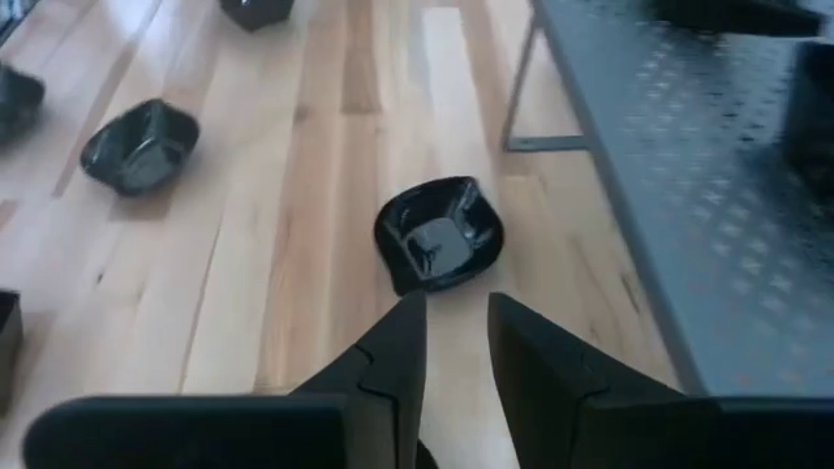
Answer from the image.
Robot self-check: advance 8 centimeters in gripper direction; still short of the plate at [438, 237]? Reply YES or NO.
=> YES
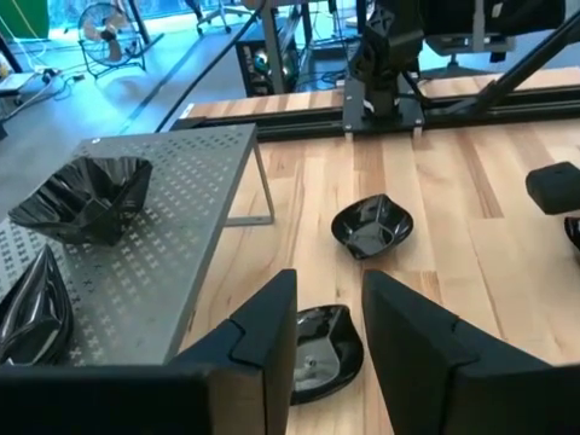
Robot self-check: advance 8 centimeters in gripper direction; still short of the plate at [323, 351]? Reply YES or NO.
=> YES
